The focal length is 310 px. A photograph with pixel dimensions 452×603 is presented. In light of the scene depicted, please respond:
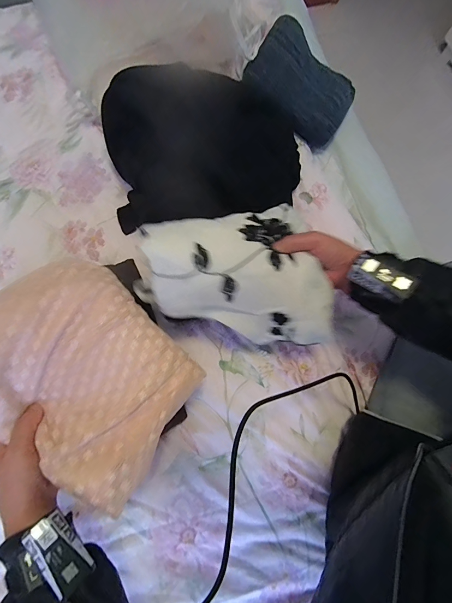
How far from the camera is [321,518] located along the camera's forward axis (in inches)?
17.74

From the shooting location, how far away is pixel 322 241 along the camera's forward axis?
0.40 m

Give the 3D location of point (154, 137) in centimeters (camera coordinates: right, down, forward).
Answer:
(-11.2, -25.7, 48.4)

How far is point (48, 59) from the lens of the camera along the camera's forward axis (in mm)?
625

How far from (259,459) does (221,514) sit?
0.09 m

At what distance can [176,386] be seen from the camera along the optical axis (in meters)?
0.38

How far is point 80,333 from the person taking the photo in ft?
1.20

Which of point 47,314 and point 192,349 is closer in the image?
point 47,314

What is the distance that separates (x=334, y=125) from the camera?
0.58 metres

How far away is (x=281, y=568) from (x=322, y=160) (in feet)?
2.25

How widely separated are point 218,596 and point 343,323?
0.42 metres

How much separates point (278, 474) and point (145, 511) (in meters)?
0.20

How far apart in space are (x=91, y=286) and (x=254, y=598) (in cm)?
46.1

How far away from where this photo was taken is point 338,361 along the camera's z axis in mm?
506

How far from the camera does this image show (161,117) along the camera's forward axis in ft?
1.52

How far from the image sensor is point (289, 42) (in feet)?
1.79

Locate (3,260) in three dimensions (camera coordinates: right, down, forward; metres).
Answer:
(-0.377, -0.070, 0.523)

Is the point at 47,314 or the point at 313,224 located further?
the point at 313,224

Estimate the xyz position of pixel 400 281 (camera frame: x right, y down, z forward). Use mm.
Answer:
(191, -22, 338)

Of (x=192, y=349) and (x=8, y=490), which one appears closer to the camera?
(x=8, y=490)

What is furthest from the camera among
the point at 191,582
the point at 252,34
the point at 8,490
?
the point at 252,34

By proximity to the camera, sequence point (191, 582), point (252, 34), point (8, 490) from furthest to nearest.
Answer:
1. point (252, 34)
2. point (191, 582)
3. point (8, 490)

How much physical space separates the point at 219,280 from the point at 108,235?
280mm
